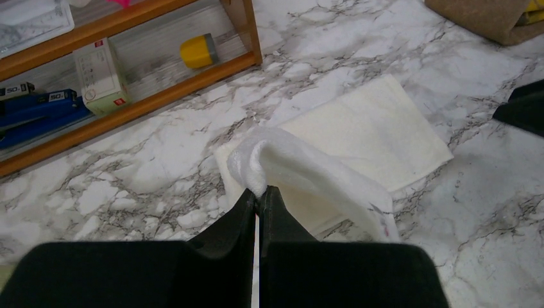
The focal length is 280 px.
hey which is further back, point (373, 108) or point (405, 280)
Reply in plain English.
I think point (373, 108).
From this vantage point, how far off is point (492, 147)? Roughly is fine. Reply in plain English.
It's 37 centimeters away.
Range to point (440, 209)? Roughly is fine. Reply in plain English.
The camera is 35 centimeters from point (440, 209).
What's the straight distance from point (224, 203) over to point (373, 108)? Roughly is fine. Reply in plain English.
Roughly 25 centimeters.
Point (393, 65) from point (492, 147), distance? Roughly is fine. Reply in plain English.
Just about 18 centimeters.
How much distance lies between point (405, 280) and point (457, 54), point to point? Roughly is fine. Reply in plain English.
Roughly 50 centimeters.
camera to point (457, 54) distance pls
Roughly is fine. Reply in plain English.
I'd estimate 42 centimeters.
